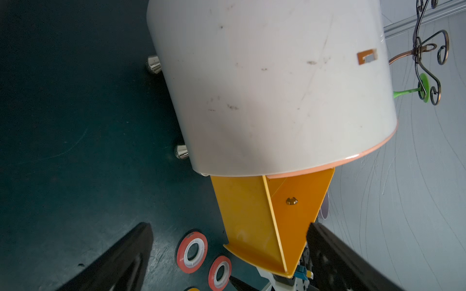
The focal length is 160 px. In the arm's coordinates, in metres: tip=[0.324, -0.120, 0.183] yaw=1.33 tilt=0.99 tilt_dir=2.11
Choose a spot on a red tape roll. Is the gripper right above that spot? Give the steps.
Red tape roll: pixel (190, 266)
Going straight down, the gripper lands at: (133, 198)
Offset right in the picture ≈ 0.088 m
Offset up in the picture ≈ -0.106 m
Picture right, in the arm's axes = (cos(yaw), sin(yaw)) = (cos(1.33), sin(1.33)) = (0.238, 0.971)
Picture up, in the arm's axes = (-sin(yaw), cos(yaw)) = (-0.971, 0.238)
Move = offset right × picture right + offset up × picture up = 0.088 × (0.238, 0.971) + (-0.106) × (-0.971, 0.238) = (0.124, 0.060) m
Goal = tip + move = (0.324, -0.120) + (0.124, 0.060) = (0.448, -0.060) m
Distance to move = √(0.124² + 0.060²) = 0.138 m
Lined up (within 0.02 m)? 0.138 ≥ 0.02, so no
